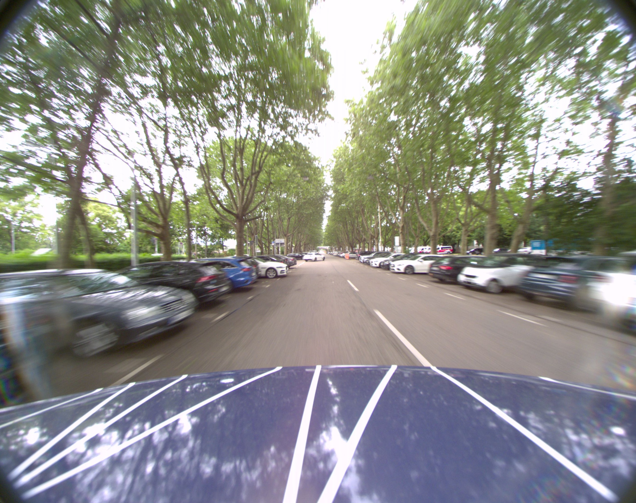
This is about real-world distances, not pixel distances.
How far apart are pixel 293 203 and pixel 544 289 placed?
125 ft

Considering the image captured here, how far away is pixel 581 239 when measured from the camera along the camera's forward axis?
583 inches

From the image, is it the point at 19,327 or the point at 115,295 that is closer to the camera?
the point at 19,327

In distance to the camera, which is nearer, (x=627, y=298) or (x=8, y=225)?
(x=627, y=298)

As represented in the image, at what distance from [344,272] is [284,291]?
8457 millimetres

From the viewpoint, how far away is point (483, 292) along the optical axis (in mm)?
8311

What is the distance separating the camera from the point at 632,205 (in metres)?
13.2

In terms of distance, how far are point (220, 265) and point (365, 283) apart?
22.7 feet

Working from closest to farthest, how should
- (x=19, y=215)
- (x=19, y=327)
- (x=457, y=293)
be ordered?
(x=19, y=327) < (x=457, y=293) < (x=19, y=215)

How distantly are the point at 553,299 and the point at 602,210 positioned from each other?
47.3 ft

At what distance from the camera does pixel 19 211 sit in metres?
42.1

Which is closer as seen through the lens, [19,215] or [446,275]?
[446,275]

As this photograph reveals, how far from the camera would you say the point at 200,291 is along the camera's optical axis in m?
5.96

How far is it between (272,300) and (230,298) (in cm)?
177

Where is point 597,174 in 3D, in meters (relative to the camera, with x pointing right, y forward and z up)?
(23.45, 18.85, 6.67)

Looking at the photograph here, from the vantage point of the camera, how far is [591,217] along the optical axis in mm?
14532

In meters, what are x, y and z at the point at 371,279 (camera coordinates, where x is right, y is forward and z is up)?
(3.03, 13.08, -1.51)

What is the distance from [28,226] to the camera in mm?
45443

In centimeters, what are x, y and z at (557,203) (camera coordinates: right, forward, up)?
(1644, 1541, 347)

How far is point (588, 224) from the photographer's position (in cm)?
1488

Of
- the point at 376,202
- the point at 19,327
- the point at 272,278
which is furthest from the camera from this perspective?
the point at 376,202

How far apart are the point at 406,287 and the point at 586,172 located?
858 inches

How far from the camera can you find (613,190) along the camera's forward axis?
13.9m
